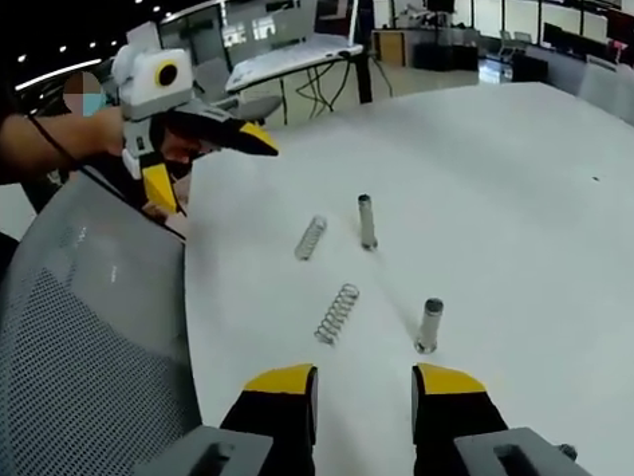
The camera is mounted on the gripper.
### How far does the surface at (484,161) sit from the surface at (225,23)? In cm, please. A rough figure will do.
That's roughly 565 centimeters.

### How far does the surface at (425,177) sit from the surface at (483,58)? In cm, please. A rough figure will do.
That's roughly 565 centimeters.

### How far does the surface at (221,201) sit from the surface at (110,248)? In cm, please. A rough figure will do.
That's roughly 19 centimeters.

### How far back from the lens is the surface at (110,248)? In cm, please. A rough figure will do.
It's roughly 24 centimeters from the lens.

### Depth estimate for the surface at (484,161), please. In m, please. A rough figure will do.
Looks like 0.35 meters.

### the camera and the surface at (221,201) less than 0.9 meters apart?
Yes

